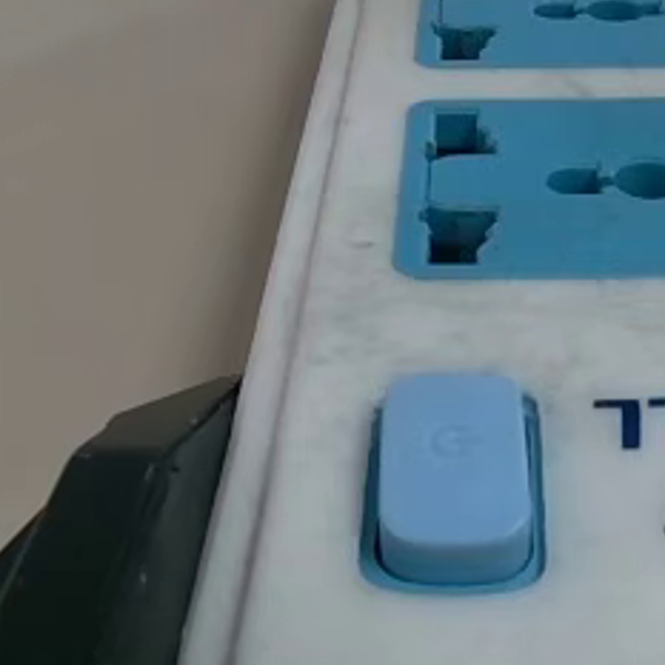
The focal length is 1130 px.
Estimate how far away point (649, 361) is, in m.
0.095
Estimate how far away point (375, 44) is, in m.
0.143
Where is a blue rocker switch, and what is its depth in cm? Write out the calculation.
Location: (455, 480)
Edge pixels: (378, 479), (532, 479)
Size in the image = 532 - 378 = 154 px
Real size ≈ 1.1 cm
Depth = focal length · real size / size in the image = 1130 · 1.1 / 154 = 8.1 cm
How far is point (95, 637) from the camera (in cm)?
6.4
